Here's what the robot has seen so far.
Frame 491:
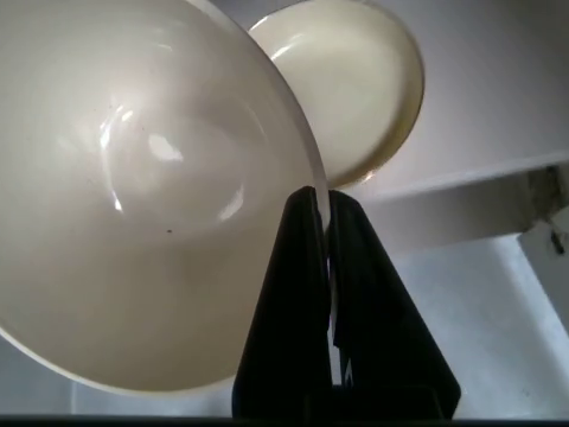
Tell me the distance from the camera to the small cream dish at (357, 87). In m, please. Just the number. 0.279
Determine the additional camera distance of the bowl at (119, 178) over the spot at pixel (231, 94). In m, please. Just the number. 0.032
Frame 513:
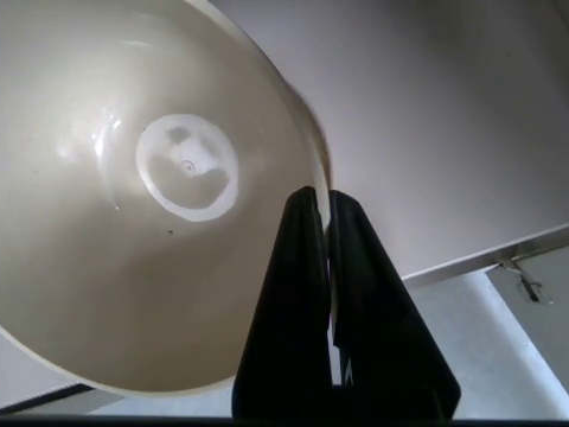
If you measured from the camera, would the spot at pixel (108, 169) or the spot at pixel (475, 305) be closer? spot at pixel (108, 169)
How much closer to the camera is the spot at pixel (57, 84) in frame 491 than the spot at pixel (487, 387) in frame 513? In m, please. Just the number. 0.320
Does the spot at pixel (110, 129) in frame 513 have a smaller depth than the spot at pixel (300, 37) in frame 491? yep
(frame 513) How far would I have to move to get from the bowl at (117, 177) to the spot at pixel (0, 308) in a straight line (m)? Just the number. 0.076
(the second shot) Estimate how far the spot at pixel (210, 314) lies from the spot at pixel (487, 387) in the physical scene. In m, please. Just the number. 0.459
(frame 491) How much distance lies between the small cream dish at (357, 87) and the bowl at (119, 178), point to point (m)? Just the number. 0.177
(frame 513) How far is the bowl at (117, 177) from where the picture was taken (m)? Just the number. 0.197
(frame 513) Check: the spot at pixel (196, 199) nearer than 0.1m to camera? nope
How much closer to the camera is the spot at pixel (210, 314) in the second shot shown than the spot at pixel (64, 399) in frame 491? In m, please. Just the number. 0.526
